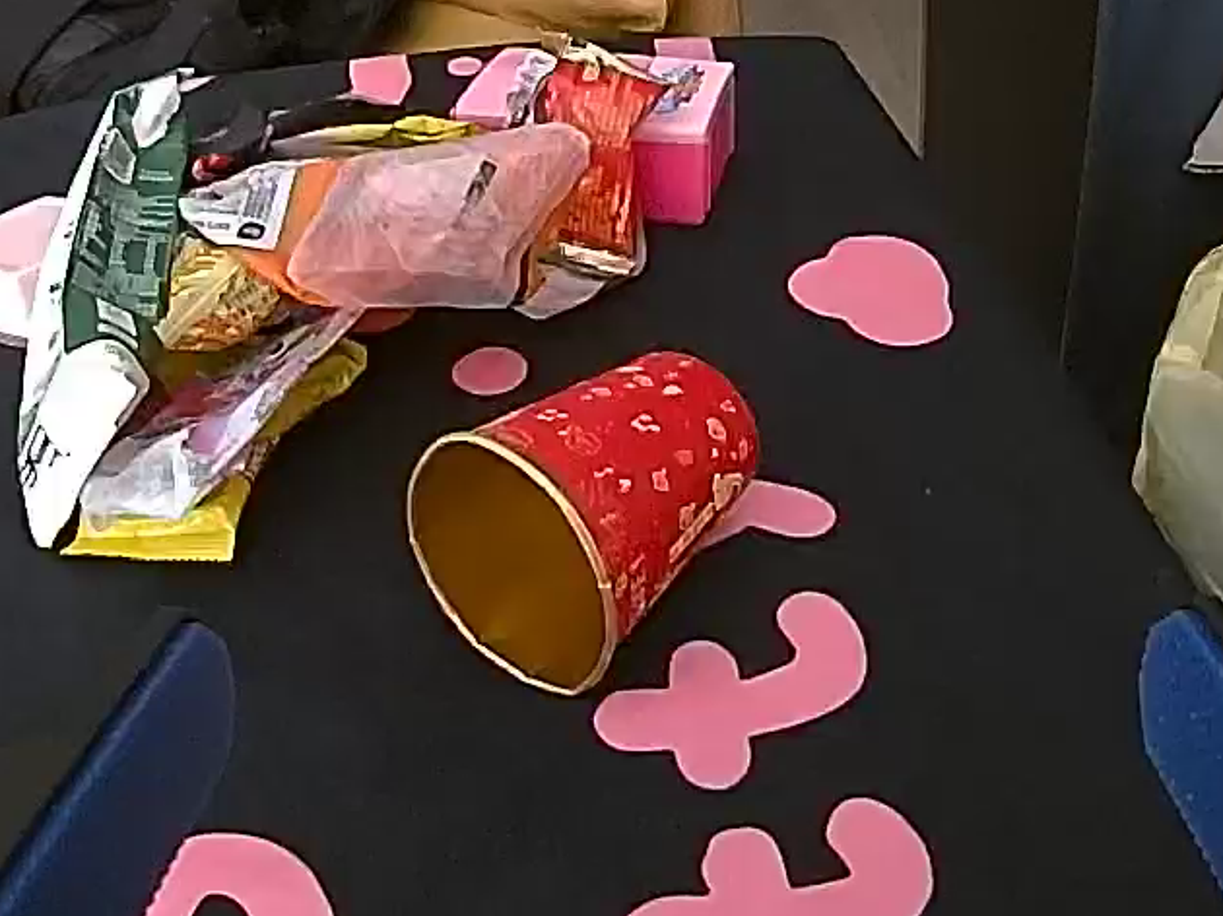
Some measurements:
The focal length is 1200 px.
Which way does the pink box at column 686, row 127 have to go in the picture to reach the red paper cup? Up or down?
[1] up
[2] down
2
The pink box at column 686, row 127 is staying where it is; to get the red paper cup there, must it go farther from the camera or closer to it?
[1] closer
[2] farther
2
